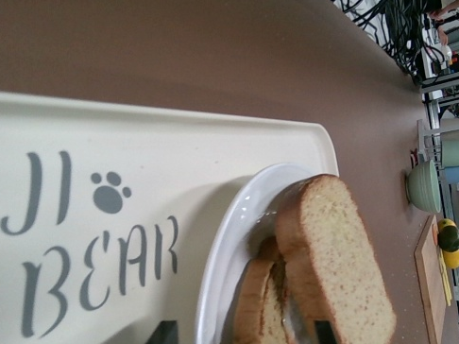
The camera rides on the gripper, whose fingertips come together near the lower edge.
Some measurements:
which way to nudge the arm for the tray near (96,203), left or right left
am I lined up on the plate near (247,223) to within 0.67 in No.
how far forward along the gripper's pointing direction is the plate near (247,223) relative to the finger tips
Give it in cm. 6.1
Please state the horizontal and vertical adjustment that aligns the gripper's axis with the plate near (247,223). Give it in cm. left by 0.2, up by 4.2
